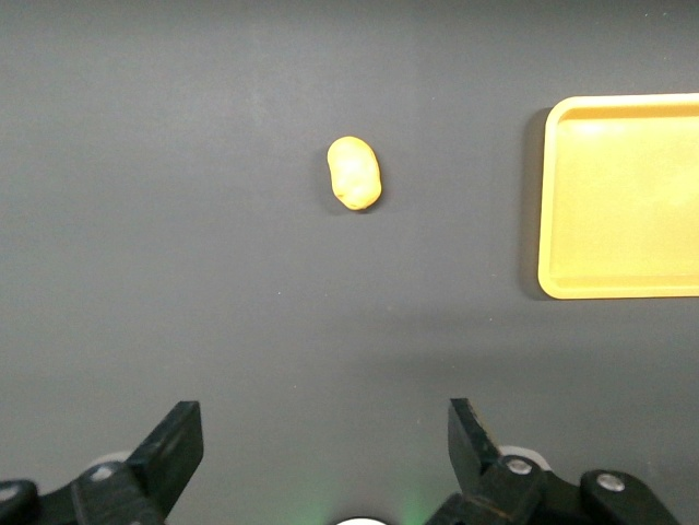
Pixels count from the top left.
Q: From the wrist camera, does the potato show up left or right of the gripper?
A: My answer: right.
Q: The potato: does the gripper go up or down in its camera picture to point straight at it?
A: Move the hand up.
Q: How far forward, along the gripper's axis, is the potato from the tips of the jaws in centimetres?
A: It's 38.0cm.
